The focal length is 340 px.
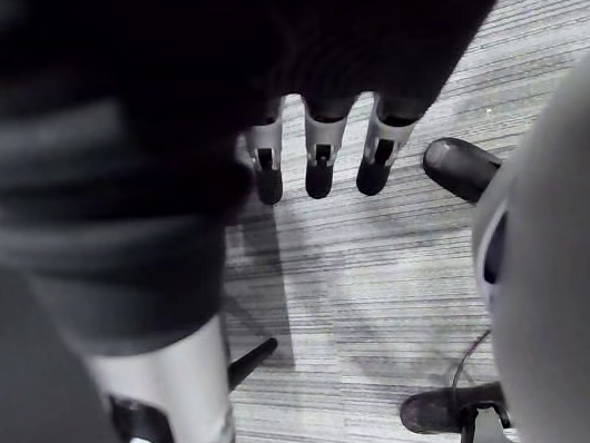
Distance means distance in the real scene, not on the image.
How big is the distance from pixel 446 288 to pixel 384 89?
0.50m

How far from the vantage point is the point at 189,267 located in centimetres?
8.6

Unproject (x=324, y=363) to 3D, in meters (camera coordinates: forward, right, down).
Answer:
(0.609, 0.054, 0.262)

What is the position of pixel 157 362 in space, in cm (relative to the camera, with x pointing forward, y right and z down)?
(9.9, -4.1, 4.2)

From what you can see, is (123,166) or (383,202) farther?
(383,202)

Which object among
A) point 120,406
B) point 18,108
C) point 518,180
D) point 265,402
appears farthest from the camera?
point 265,402

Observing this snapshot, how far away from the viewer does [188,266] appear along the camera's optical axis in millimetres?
86

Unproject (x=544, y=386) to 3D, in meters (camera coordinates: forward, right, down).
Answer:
(0.122, 0.094, 0.062)

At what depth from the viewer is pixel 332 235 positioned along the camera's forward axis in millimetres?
580

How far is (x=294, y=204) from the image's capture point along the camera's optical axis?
601 mm

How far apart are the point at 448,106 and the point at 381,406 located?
50.6cm

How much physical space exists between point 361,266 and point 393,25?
523mm

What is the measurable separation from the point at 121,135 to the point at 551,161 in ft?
0.51

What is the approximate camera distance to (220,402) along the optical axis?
12.4 cm

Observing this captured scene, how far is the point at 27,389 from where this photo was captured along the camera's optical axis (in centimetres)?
23.1

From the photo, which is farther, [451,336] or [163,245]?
[451,336]

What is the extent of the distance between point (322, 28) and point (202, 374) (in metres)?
0.10

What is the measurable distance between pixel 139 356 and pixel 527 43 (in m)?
0.57

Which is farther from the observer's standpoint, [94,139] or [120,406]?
[120,406]

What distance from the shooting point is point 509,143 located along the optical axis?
469 millimetres

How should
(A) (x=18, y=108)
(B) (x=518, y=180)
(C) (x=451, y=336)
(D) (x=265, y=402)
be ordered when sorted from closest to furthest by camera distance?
(A) (x=18, y=108) → (B) (x=518, y=180) → (C) (x=451, y=336) → (D) (x=265, y=402)

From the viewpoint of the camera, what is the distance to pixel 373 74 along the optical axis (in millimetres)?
82

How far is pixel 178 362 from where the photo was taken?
4.03 inches
